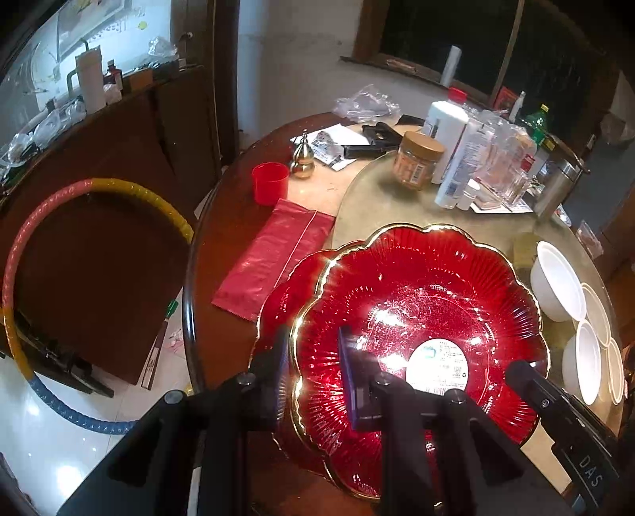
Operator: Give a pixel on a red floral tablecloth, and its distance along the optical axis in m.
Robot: not in frame
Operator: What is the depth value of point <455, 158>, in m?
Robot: 0.288
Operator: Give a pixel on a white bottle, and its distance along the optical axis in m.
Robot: <447, 139>, 0.304 m
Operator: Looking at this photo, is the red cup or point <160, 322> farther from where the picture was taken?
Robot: point <160, 322>
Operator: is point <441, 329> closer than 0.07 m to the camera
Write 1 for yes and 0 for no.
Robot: 0
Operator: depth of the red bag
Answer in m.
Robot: 0.269
